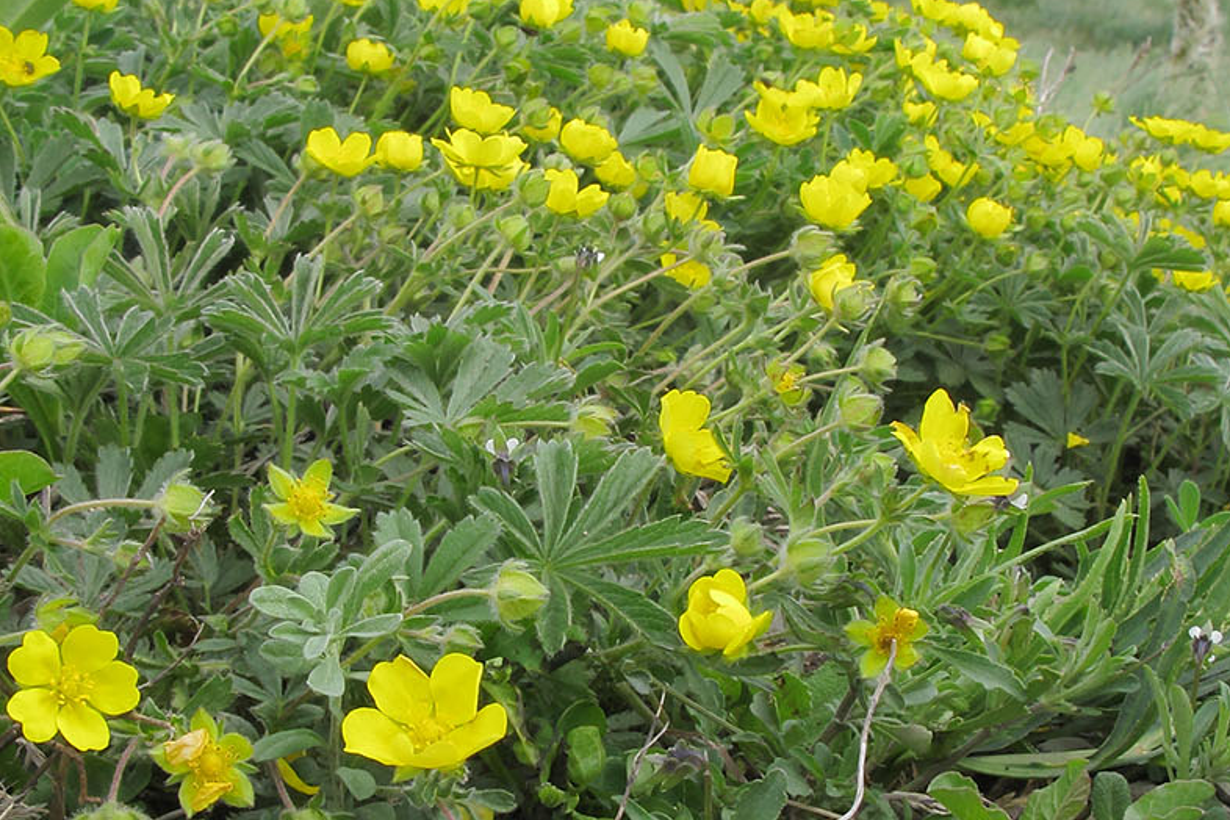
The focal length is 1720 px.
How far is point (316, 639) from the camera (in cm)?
22.6
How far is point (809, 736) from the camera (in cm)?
27.0
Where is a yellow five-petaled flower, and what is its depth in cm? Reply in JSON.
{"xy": [424, 715], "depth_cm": 23.0}
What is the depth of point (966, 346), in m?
0.408
